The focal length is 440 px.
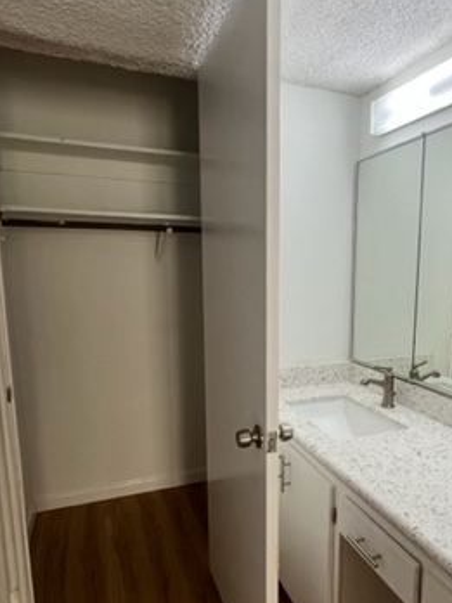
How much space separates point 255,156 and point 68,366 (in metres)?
1.83

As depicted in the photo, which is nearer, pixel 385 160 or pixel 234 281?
pixel 234 281

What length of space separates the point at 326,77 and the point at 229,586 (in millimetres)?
2141

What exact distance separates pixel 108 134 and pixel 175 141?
36 centimetres

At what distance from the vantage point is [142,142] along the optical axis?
2626 mm

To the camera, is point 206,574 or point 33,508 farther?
point 33,508

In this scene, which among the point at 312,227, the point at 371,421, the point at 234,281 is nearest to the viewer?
the point at 234,281

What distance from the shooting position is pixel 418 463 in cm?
127

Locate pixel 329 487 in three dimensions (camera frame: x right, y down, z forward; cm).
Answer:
(34, 60, 131)

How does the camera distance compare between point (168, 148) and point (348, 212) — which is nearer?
point (348, 212)

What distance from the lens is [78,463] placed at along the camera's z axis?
259cm

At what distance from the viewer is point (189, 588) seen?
183cm

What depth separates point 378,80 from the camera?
1.98 meters

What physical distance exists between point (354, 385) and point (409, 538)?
1215mm

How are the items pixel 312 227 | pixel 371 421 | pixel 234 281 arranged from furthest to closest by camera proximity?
1. pixel 312 227
2. pixel 371 421
3. pixel 234 281

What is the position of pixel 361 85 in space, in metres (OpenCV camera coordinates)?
(0.64, -0.98, 2.05)

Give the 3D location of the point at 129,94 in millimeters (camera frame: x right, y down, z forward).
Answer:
(-488, -1096, 2595)

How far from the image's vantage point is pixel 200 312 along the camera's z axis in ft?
8.90

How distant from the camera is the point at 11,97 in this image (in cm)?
246

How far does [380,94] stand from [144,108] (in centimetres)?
129

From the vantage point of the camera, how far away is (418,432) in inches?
60.0

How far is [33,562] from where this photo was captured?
82.8 inches

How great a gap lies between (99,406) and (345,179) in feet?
6.03
